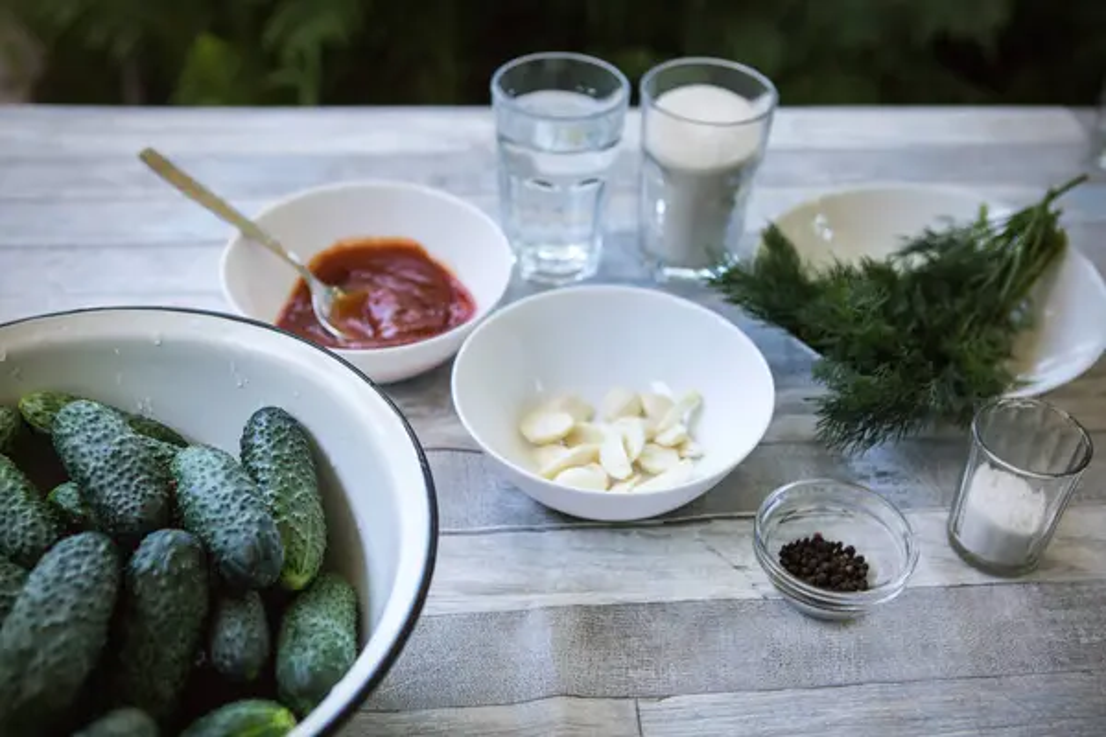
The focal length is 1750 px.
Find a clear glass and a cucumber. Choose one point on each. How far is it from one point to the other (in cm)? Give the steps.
Clear glass: pixel (557, 159), depth ≈ 93.3 cm
Cucumber: pixel (161, 620), depth ≈ 65.7 cm
Offset across the image ≈ 25.4 cm
Depth offset = 93.3 - 65.7 = 27.6 cm
Straight-line distance = √(offset across the image² + depth offset²) = √(25.4² + 27.6²) = 37.5 cm
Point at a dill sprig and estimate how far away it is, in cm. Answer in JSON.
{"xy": [905, 321], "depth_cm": 86.5}
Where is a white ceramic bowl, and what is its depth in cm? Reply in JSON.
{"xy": [601, 363], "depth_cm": 89.8}
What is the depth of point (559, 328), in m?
0.893
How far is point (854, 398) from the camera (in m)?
0.830
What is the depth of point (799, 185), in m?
1.048
